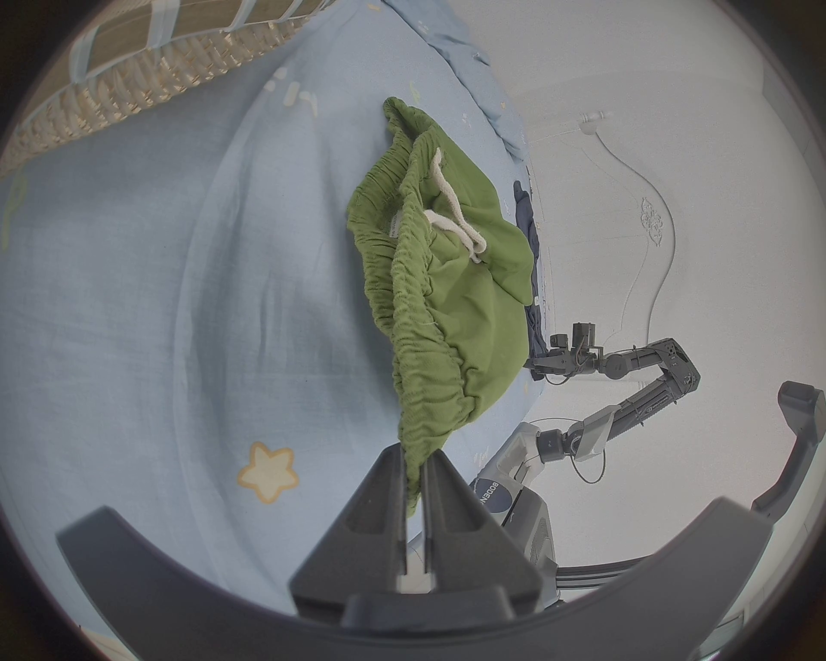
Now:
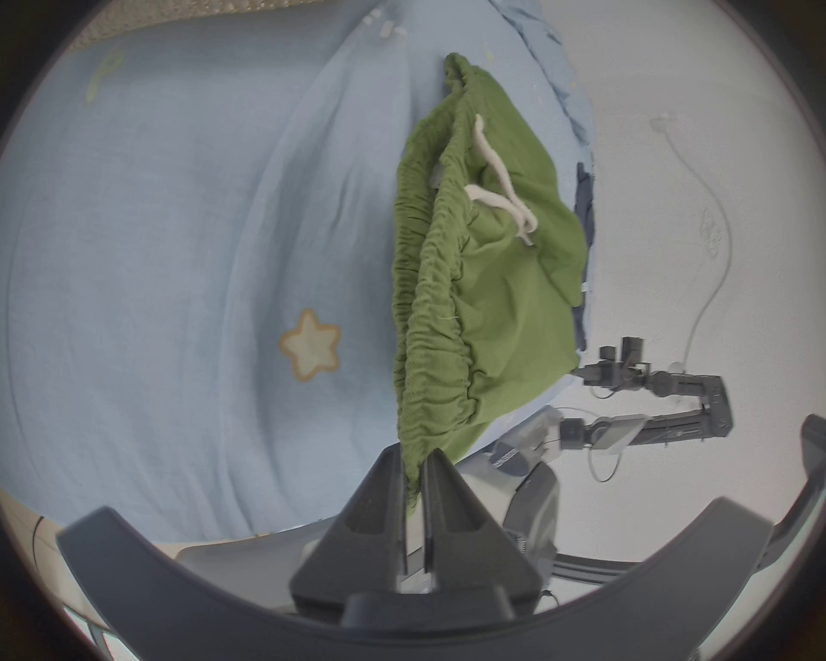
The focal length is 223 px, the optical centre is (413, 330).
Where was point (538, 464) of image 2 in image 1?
[521, 492]
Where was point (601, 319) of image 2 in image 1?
[557, 324]
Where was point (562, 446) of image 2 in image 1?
[542, 460]
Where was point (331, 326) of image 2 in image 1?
[283, 450]
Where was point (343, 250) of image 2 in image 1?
[275, 376]
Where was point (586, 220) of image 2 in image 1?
[529, 235]
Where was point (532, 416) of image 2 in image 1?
[509, 439]
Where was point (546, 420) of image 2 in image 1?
[523, 439]
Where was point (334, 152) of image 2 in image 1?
[244, 272]
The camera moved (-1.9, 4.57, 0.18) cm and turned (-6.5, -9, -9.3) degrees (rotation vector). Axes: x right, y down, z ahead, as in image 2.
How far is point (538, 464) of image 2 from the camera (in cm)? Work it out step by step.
In image 1: (521, 492)
Lens distortion: too large to triangulate
Depth ≈ 28.8 cm
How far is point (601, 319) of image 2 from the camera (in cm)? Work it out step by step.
In image 1: (557, 324)
Lens distortion: too large to triangulate
Depth ≈ 77.0 cm
